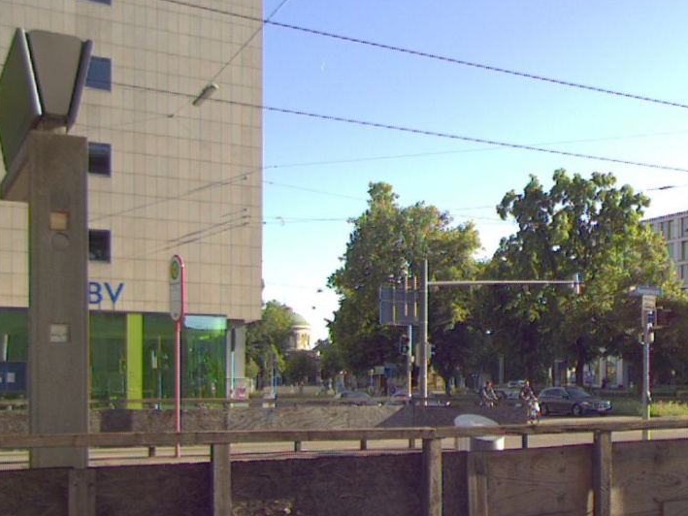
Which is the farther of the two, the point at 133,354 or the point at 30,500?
the point at 133,354

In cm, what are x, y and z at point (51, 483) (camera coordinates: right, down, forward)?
(-158, 119, 535)

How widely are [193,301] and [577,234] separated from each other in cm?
3632

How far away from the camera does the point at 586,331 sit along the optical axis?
6551 centimetres

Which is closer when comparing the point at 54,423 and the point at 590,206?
the point at 54,423

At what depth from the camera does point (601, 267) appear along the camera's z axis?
60.8 m

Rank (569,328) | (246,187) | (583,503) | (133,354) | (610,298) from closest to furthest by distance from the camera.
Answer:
(583,503), (133,354), (246,187), (610,298), (569,328)

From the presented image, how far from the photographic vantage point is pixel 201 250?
41306 millimetres

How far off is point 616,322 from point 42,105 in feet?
190

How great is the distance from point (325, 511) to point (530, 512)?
1573mm

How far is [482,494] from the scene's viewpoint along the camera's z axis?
646 centimetres

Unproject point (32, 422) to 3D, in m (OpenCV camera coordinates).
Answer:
(-1.69, 0.88, 5.41)

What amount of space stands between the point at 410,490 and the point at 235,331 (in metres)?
36.0

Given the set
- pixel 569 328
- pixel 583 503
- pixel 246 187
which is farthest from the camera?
pixel 569 328

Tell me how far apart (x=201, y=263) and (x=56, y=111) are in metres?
35.7

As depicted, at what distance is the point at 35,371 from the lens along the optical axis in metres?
5.44

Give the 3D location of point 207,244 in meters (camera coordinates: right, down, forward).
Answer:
(-5.61, -0.47, 41.44)

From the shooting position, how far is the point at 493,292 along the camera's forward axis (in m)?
71.1

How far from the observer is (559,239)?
67.3 metres

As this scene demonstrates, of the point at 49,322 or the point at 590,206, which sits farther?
the point at 590,206

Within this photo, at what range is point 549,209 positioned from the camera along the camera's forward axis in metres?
68.7

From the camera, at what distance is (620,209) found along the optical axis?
6743 cm

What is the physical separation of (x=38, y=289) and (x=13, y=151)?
785 mm
